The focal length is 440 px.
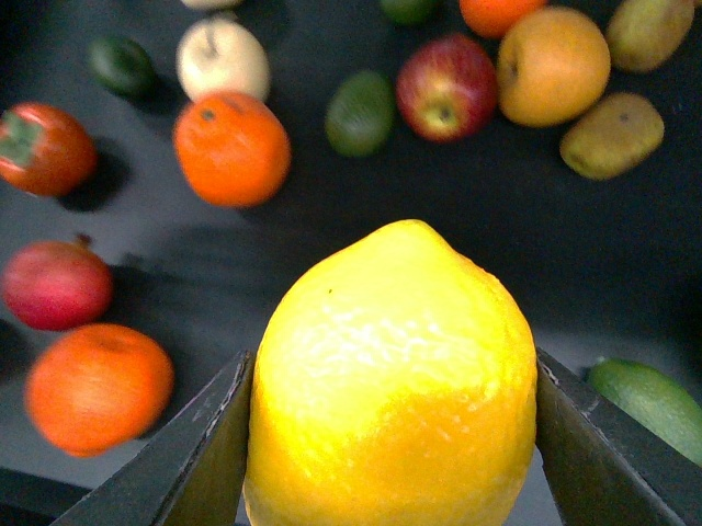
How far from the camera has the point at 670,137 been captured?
33.3 cm

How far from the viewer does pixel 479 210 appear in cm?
35.4

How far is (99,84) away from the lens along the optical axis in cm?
44.2

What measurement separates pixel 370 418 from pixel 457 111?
298 millimetres

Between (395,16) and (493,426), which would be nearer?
(493,426)

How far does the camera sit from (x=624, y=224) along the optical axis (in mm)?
327

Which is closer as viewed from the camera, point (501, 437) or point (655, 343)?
point (501, 437)

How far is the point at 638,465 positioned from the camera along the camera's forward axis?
0.064 meters

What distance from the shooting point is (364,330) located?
0.081 meters

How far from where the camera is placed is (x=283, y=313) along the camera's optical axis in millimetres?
94

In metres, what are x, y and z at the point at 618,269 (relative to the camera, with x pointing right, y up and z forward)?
(0.197, -0.001, 0.320)

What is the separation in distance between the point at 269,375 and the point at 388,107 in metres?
0.317

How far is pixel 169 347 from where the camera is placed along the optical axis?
0.360 metres

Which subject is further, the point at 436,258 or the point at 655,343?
the point at 655,343

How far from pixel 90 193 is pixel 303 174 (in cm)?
22.1

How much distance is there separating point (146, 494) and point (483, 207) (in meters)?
0.332

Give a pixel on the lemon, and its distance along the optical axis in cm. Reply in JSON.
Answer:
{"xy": [389, 384], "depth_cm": 7.8}

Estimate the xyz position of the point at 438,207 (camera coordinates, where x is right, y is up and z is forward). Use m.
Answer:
(0.072, 0.050, 0.359)
